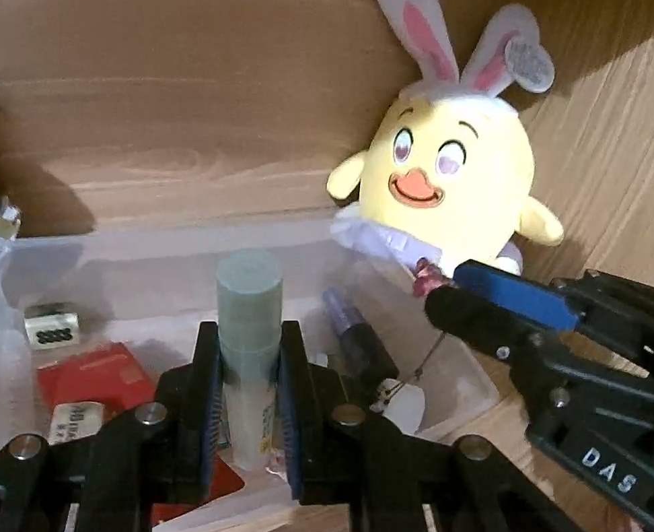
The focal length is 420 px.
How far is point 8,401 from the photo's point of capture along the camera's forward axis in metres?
0.15

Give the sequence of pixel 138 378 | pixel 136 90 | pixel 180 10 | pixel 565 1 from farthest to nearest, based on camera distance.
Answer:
pixel 565 1 > pixel 136 90 > pixel 180 10 > pixel 138 378

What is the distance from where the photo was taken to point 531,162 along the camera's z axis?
11.75 inches

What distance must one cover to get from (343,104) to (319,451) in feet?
1.08

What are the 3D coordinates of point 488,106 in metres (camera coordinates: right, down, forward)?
(0.131, -0.120, 0.290)

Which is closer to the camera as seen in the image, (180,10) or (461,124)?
(180,10)

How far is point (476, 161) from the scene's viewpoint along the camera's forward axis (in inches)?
11.21

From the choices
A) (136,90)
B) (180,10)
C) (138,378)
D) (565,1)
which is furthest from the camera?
(565,1)

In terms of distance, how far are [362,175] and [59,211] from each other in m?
0.26

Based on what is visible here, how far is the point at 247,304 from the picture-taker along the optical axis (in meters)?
0.10

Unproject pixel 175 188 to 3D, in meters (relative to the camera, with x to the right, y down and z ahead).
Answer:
(-0.125, -0.064, 0.323)

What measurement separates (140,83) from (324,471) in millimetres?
273

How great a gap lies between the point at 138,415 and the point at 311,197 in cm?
34.7

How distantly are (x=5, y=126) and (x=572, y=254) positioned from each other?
1.538 ft

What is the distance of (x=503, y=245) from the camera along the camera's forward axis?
31.9 cm

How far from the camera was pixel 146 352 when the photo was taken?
0.799 ft

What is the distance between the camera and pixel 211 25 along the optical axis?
24.4 cm

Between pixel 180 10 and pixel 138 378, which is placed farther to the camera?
pixel 180 10

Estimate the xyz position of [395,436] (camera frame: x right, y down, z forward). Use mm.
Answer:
(15, 34, 77)

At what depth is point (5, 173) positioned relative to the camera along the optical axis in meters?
0.23

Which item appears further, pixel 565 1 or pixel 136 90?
pixel 565 1

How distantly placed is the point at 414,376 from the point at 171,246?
17.6 centimetres

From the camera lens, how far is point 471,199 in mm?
291
